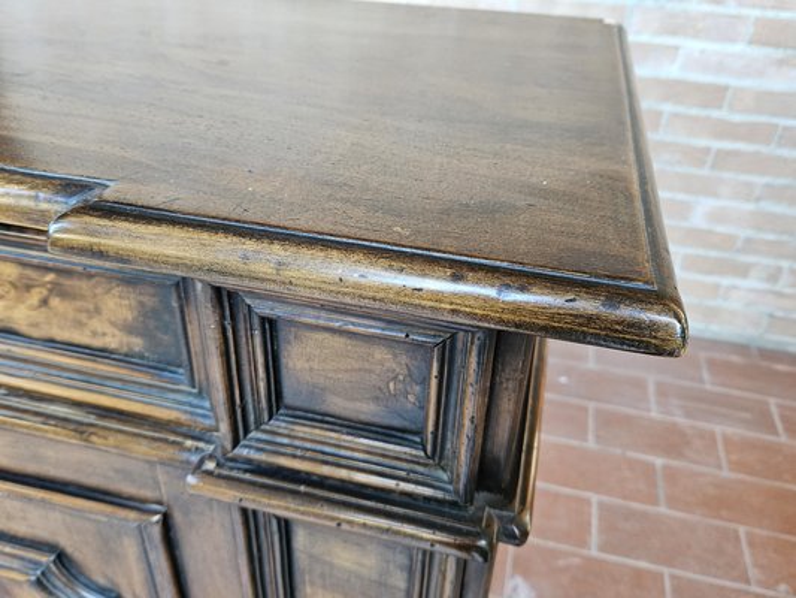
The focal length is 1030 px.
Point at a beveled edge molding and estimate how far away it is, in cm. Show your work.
Pixel: (377, 278)
Opposite edges: (50, 229), (686, 328)
Size in the image = sqrt((686 - 50)**2 + (328 - 229)**2) = 644 px
Real size ~ 32.1 cm
Depth = focal length * real size / size in the image = 1030 * 32.1 / 644 = 51.3 cm
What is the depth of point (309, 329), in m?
0.593
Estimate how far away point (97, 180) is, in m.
0.567
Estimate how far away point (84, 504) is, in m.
0.714
